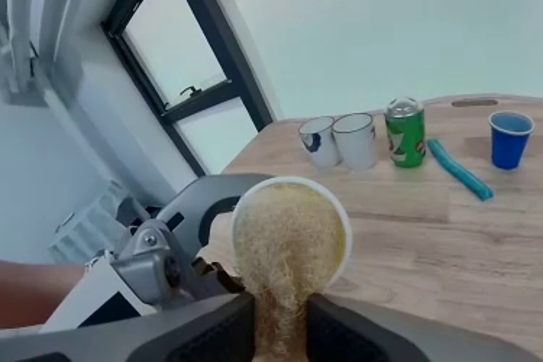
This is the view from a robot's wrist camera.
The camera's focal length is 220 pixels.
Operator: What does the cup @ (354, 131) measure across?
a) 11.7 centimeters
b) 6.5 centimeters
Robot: b
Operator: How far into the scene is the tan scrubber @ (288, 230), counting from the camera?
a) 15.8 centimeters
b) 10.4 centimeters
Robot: b
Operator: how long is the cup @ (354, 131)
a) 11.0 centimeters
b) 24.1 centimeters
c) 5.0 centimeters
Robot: a
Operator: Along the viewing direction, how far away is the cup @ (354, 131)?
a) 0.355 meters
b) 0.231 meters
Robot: a
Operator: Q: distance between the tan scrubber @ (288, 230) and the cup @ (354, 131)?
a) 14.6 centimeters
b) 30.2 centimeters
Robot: b
